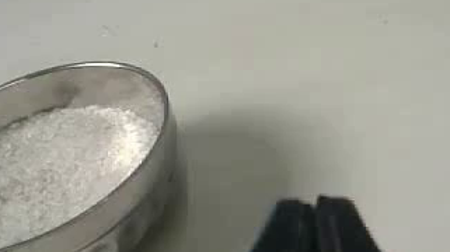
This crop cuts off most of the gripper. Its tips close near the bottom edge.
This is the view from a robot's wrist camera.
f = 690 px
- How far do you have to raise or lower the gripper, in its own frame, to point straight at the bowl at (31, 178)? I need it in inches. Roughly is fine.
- Down by 5 inches
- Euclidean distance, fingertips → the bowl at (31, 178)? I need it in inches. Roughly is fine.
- Approx. 12 inches
